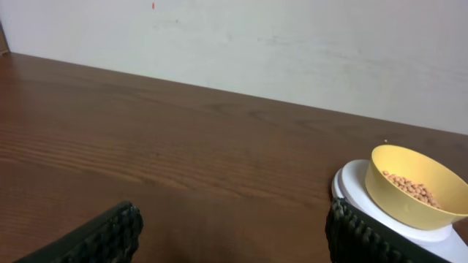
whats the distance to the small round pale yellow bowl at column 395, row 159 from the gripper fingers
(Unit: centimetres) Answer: 34.1
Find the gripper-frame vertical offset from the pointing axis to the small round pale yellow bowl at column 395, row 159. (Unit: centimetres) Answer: 11.5 down
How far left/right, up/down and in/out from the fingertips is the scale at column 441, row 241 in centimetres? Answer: 24.8 to the right, 17.1 down, 12.6 forward
